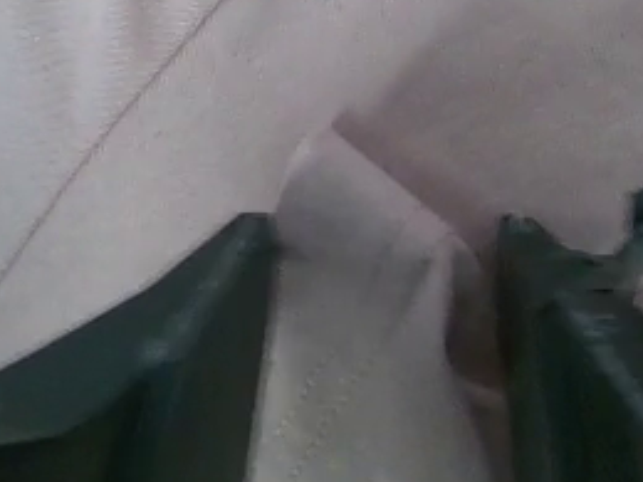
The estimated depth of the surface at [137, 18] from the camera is 15.6 centimeters.
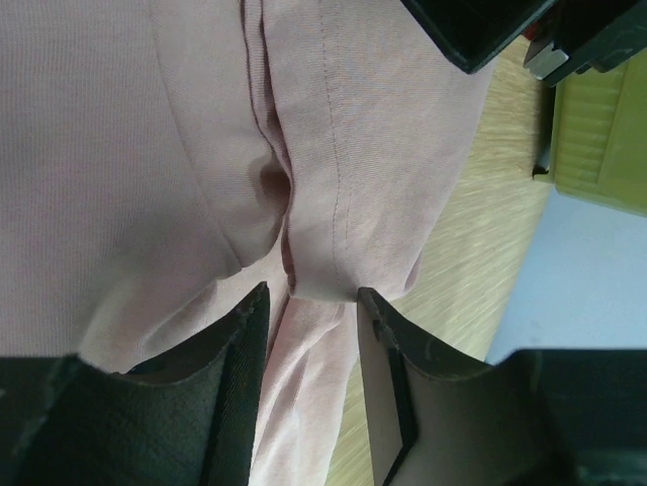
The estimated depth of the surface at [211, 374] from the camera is 6.9 centimeters.
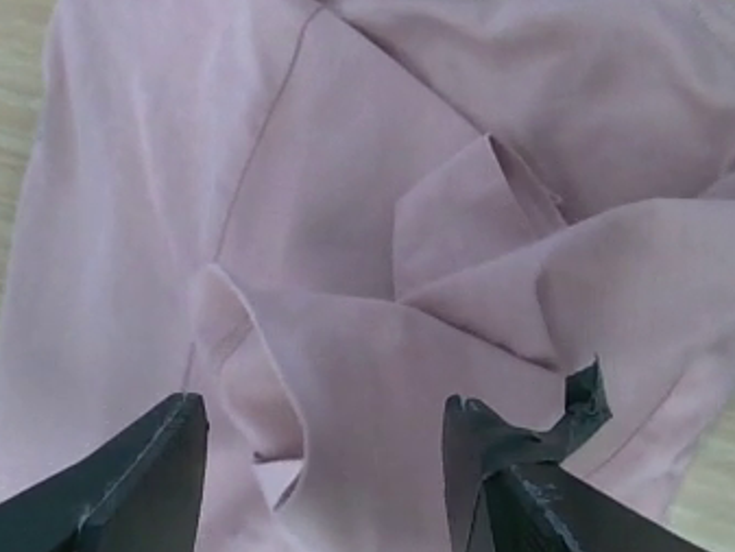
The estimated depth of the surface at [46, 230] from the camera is 32.0 centimeters.
